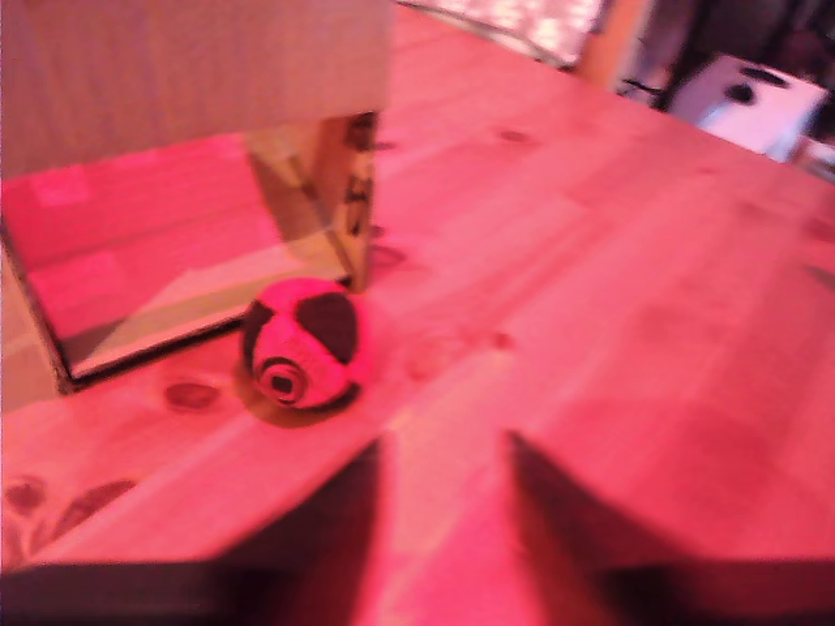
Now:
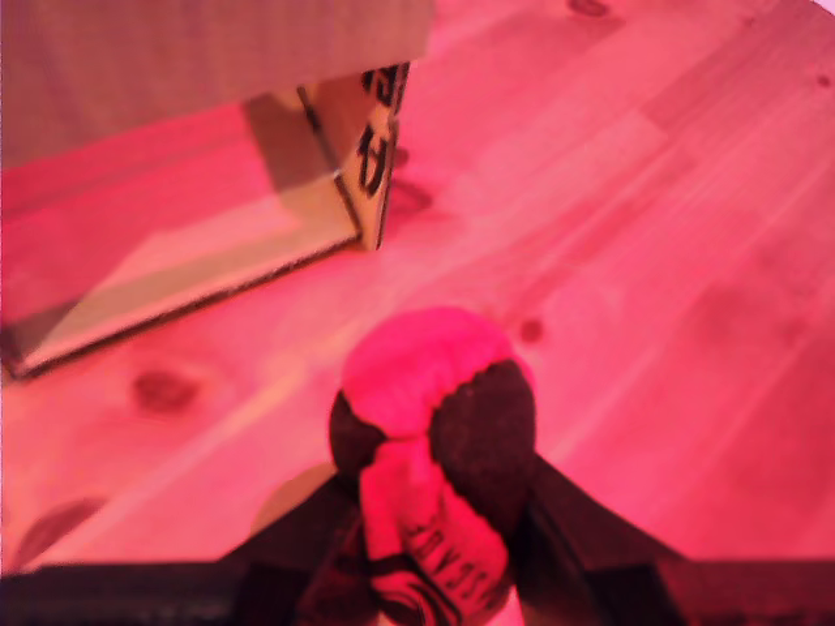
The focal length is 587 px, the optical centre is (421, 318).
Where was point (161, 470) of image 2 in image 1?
[189, 452]
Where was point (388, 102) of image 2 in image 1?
[363, 149]
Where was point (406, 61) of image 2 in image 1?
[374, 110]
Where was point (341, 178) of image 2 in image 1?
[332, 230]
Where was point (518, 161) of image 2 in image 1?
[473, 229]
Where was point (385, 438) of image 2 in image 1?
moved
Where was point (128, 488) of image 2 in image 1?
[160, 467]
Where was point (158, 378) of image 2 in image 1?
[186, 387]
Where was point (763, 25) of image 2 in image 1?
[652, 140]
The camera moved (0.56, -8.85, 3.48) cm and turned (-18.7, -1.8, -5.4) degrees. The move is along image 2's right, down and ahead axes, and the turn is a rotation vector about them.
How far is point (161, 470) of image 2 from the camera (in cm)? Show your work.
Same point in image 1: (189, 452)
Lens distortion: small
Corrected for the turn = (189, 452) rotated by (18.7, 1.8, 5.4) degrees = (211, 237)
Parallax in y = 237 - 470 = -233 px
Pixels from centre = 237 - 318 = -81 px
Depth = (focal length × move down - pixels from centre × move ahead) / parallax = (587 × (-8.85) - (-81) × 3.48) / (-233) = (-5194.95 - (-281.88)) / (-233) = -4913.07 / (-233) = 21.1 cm
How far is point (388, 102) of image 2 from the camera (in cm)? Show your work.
Same point in image 1: (363, 149)
Lens distortion: small
Corrected for the turn = (363, 149) rotated by (18.7, 1.8, 5.4) degrees = (402, -93)
Parallax in y = -93 - 102 = -195 px
Pixels from centre = -93 - 318 = -411 px
Depth = (focal length × move down - pixels from centre × move ahead) / parallax = (587 × (-8.85) - (-411) × 3.48) / (-195) = (-5194.95 - (-1430.28)) / (-195) = -3764.67 / (-195) = 19.3 cm
